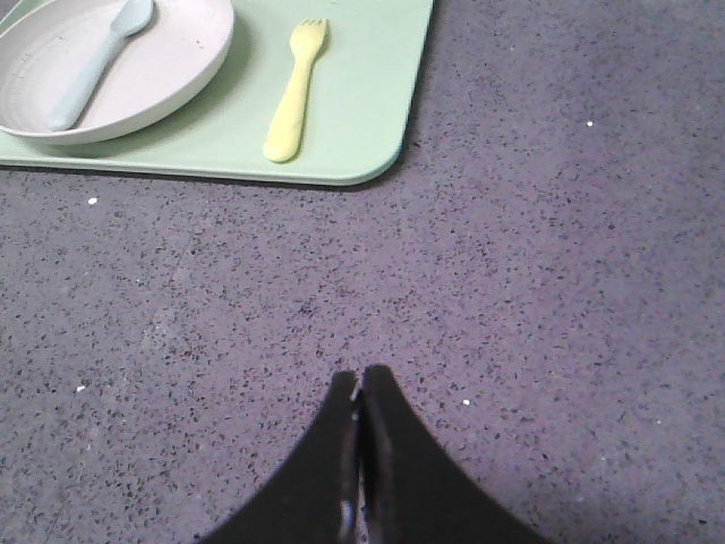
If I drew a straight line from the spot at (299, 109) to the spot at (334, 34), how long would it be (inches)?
3.6 inches

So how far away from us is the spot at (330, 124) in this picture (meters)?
0.373 meters

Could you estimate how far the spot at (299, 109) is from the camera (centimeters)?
38.1 centimeters

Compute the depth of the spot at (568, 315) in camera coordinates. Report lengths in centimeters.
27.3 centimeters

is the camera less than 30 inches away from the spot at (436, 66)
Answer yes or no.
Yes

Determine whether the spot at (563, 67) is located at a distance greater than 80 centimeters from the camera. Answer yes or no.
No

